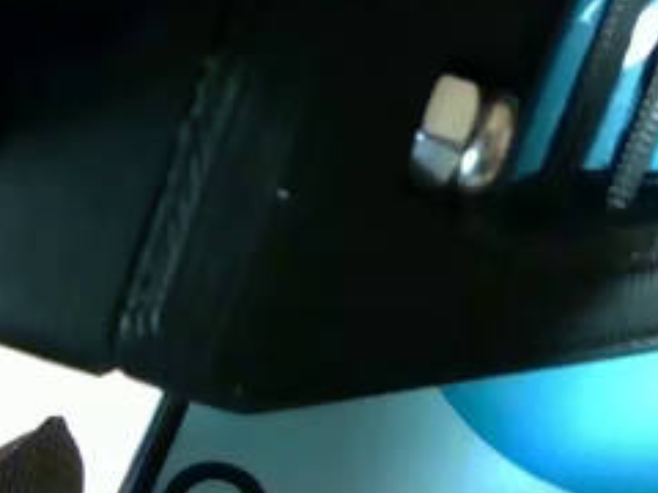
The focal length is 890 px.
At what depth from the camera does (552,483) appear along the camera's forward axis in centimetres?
7.6

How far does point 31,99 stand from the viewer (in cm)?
5.1

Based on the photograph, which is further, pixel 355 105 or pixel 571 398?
pixel 571 398

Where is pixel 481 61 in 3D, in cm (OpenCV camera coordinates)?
(0.9, -1.0, 4.9)

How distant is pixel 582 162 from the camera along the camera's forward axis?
0.183 feet

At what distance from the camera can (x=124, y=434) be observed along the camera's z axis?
46.2cm

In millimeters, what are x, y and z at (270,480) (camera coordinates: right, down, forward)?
(-4, 19, 76)

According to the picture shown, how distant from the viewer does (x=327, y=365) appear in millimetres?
53

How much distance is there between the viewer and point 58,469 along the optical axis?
10.1 centimetres

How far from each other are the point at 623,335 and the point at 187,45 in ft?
0.108

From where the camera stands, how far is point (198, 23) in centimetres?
4.8

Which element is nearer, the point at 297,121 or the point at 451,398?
the point at 297,121

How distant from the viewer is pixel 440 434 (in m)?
0.075

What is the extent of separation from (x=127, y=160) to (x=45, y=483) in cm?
5.8

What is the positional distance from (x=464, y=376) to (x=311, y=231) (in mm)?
14

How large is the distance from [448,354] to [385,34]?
0.020 meters

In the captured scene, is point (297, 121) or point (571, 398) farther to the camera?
point (571, 398)

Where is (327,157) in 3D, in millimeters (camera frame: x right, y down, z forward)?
(0, -5, 49)

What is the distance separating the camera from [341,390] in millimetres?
54
